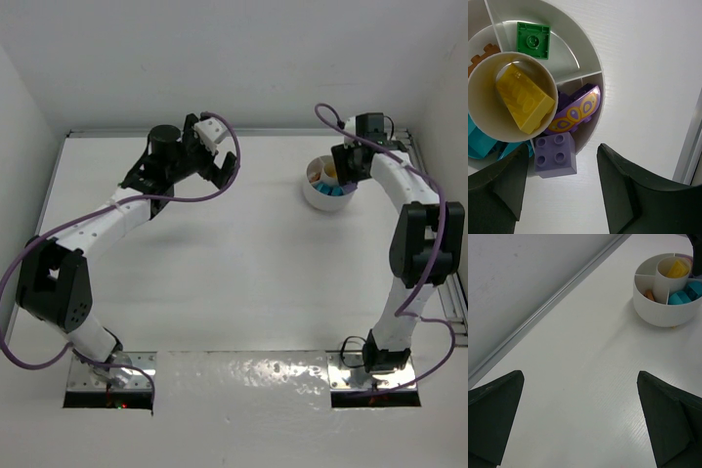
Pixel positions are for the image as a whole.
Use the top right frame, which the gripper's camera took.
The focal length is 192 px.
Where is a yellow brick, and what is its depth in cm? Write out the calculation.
Position in the image: (524, 104)
Edge pixels: (509, 112), (535, 83)
Size in the image = √((535 − 509)² + (112 − 83)²) = 39 px
Real size ≈ 3.1 cm
Distance = focal length × real size ÷ size in the image = 192 × 3.1 ÷ 39 = 15.3 cm
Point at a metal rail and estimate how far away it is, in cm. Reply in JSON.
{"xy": [700, 113], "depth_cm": 30.8}
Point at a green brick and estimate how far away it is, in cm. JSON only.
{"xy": [533, 40], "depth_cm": 18.5}
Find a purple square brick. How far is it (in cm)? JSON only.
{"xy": [555, 155], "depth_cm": 15.1}
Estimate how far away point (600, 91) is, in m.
0.166
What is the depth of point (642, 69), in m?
0.263
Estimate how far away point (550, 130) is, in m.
0.165
